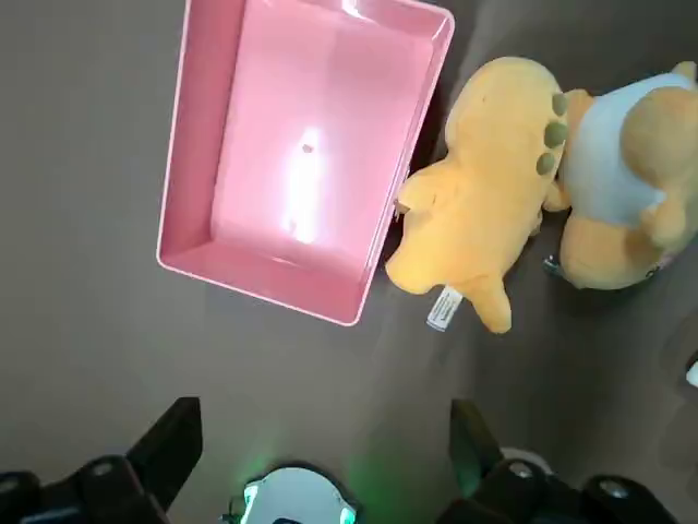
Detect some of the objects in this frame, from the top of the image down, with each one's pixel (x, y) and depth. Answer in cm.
pink plastic tray: [297, 123]; 50.6 cm
yellow plush toy: [628, 174]; 37.4 cm
yellow plush toy: [471, 213]; 39.7 cm

